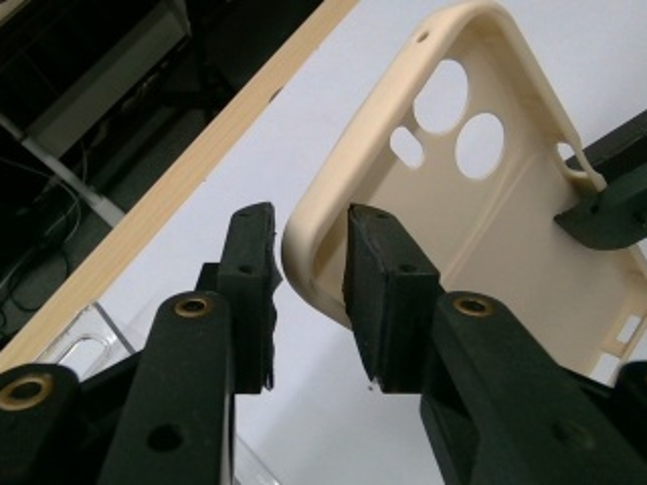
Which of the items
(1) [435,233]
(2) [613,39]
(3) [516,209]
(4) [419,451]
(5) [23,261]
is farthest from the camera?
(5) [23,261]

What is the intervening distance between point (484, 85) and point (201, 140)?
45.8 centimetres

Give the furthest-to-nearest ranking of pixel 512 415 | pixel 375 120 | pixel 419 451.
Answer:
pixel 419 451 → pixel 375 120 → pixel 512 415

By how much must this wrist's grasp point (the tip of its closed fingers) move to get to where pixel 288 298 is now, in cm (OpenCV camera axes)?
(-2.6, 4.0, 21.7)

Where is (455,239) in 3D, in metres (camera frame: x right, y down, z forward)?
(0.036, -0.001, 0.125)

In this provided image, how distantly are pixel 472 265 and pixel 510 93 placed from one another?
4.9 cm

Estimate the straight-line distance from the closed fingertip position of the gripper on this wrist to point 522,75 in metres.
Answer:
0.071

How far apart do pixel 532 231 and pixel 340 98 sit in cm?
32.4

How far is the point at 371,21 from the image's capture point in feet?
1.620

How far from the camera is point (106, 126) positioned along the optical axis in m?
1.958

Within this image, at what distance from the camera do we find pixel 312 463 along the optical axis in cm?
25.7

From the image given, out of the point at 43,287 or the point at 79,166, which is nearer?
the point at 43,287

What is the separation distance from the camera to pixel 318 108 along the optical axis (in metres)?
0.442

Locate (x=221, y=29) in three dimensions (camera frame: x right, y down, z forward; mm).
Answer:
(-269, -561, 1130)

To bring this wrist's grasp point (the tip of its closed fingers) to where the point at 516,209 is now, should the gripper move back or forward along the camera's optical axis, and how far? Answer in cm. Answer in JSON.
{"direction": "forward", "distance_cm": 2.8}

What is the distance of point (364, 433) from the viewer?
257 mm

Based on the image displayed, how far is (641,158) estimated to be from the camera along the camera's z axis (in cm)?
14.6

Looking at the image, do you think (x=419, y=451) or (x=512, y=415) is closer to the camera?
(x=512, y=415)

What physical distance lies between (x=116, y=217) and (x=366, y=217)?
1.627 m

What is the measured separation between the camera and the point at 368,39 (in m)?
0.475

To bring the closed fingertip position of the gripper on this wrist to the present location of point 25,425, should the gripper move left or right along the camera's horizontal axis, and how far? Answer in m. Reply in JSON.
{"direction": "left", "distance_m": 0.035}

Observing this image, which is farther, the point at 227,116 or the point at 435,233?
the point at 227,116

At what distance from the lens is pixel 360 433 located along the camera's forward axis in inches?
10.14

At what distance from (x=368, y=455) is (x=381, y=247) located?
20.5 cm

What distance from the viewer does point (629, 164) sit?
0.147 metres

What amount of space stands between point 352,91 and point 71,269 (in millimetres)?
1416

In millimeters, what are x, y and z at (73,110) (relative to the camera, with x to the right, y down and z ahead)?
(-879, -467, 1463)
